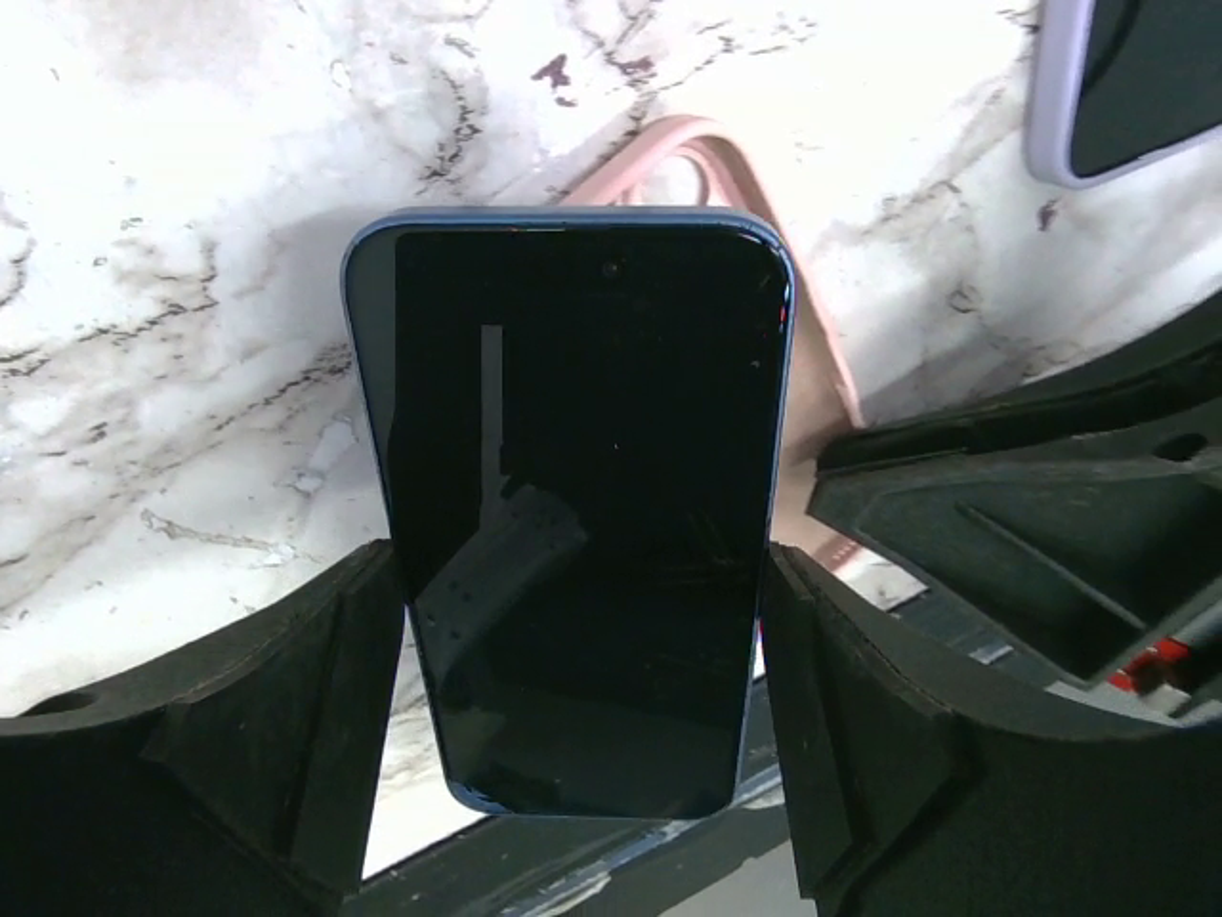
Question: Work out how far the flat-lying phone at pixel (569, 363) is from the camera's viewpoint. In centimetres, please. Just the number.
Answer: 12.0

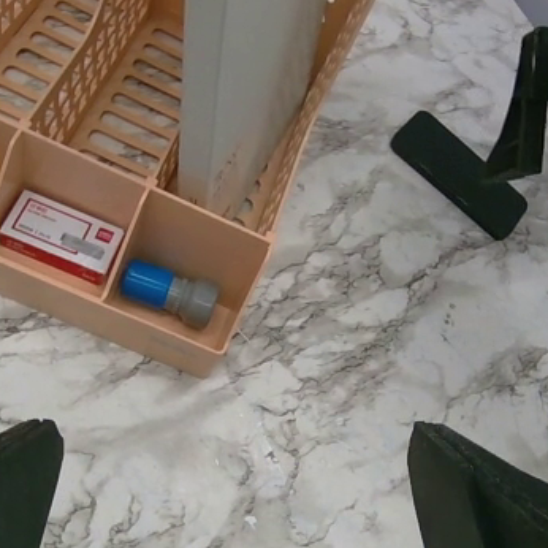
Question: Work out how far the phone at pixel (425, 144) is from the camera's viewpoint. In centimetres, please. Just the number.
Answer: 60.2

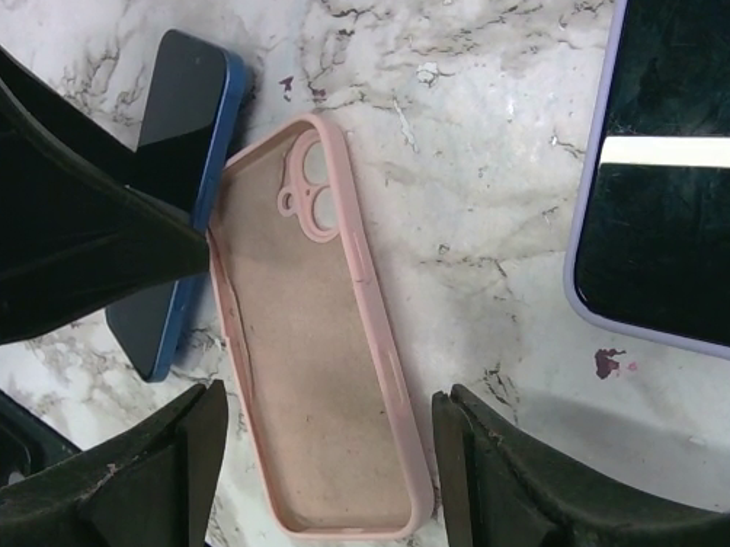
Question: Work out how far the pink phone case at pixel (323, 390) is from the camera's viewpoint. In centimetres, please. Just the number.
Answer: 22.0

